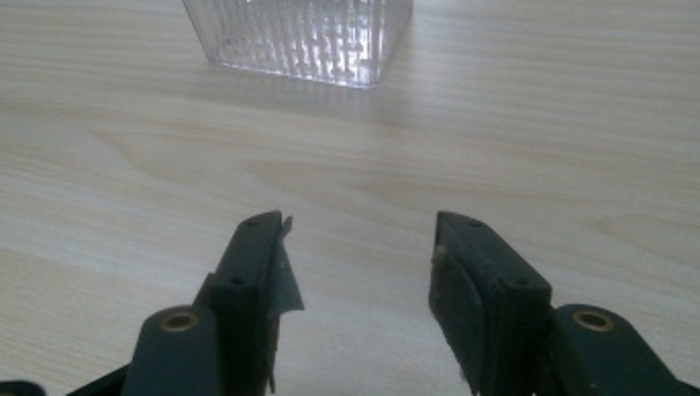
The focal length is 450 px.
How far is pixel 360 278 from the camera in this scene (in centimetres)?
17.0

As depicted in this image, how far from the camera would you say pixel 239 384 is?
2.82 inches

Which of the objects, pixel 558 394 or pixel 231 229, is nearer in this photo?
pixel 558 394

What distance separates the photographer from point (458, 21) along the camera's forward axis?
255 millimetres

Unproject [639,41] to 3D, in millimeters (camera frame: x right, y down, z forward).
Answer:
(147, -79, 239)

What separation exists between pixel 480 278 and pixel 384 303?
3.51 inches

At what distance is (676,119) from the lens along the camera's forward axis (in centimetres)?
20.8

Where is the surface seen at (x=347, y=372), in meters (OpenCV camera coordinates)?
(-0.001, 0.060, 0.151)

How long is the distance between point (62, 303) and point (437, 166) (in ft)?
0.55

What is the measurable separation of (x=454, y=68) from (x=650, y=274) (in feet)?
0.42

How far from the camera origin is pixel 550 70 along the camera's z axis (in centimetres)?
23.0

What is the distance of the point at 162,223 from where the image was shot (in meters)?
0.19

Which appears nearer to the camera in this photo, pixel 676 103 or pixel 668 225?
pixel 668 225

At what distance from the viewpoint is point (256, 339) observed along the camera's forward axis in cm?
7.1

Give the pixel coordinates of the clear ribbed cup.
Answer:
[301, 21]

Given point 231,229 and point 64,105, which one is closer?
point 231,229

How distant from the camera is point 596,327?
0.07m

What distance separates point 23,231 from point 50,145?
0.05 metres
